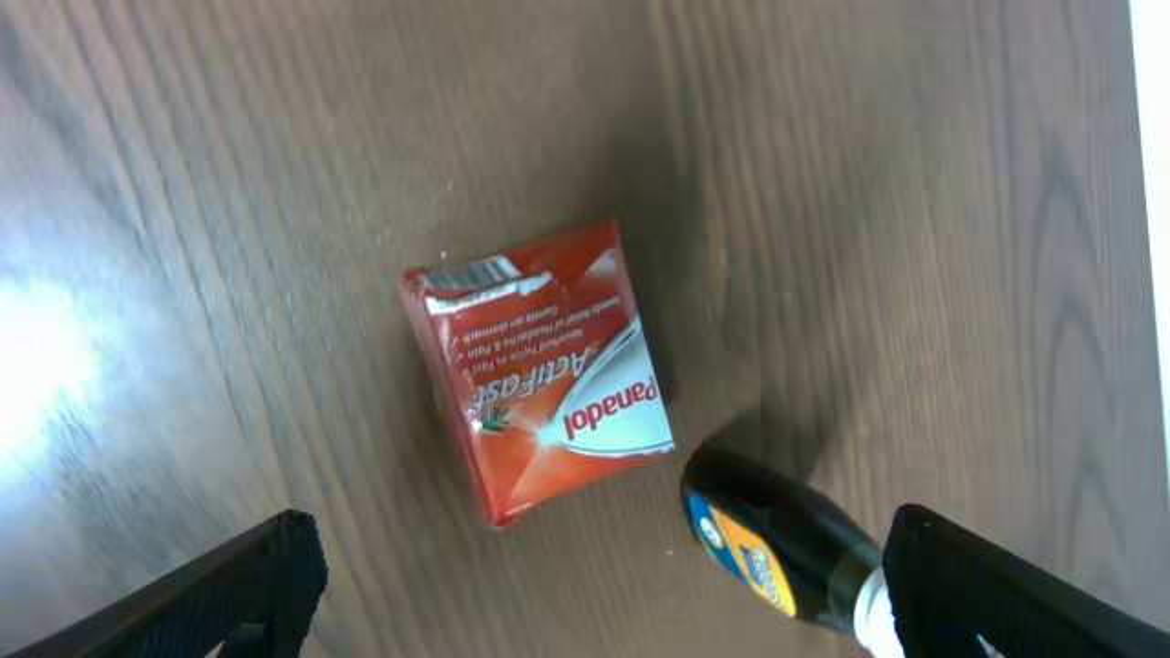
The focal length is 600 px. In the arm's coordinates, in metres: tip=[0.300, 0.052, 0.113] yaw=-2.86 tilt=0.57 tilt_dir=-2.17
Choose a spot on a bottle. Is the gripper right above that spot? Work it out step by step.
Bottle: at (781, 538)
Going straight down, the gripper lands at: (439, 400)
Gap right in the image ≈ 0.104 m
Gap up in the image ≈ -0.048 m
Image right, in the arm's axes = (cos(yaw), sin(yaw)) = (cos(-2.86), sin(-2.86)) = (-0.961, -0.278)
Image up, in the arm's axes = (-sin(yaw), cos(yaw)) = (0.278, -0.961)
Move = gap right × image right + gap up × image up = 0.104 × (-0.961, -0.278) + (-0.048) × (0.278, -0.961) = (-0.113, 0.017) m
Goal = tip + move = (0.300, 0.052) + (-0.113, 0.017) = (0.187, 0.069) m
Length of the move = √((-0.113)² + 0.017²) = 0.114 m
Lined up (within 0.02 m)? 0.114 ≥ 0.02, so no
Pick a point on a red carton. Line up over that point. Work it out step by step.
Red carton: at (525, 326)
Going straight down, the gripper lands at: (439, 400)
Gap right in the image ≈ 0.023 m
Gap up in the image ≈ 0.025 m
Image right, in the arm's axes = (cos(yaw), sin(yaw)) = (cos(-2.86), sin(-2.86)) = (-0.961, -0.278)
Image up, in the arm's axes = (-sin(yaw), cos(yaw)) = (0.278, -0.961)
Move = gap right × image right + gap up × image up = 0.023 × (-0.961, -0.278) + 0.025 × (0.278, -0.961) = (-0.015, -0.030) m
Goal = tip + move = (0.300, 0.052) + (-0.015, -0.030) = (0.285, 0.022) m
Length of the move = √((-0.015)² + (-0.030)²) = 0.034 m
Lined up already (within 0.02 m)? 0.034 ≥ 0.02, so no
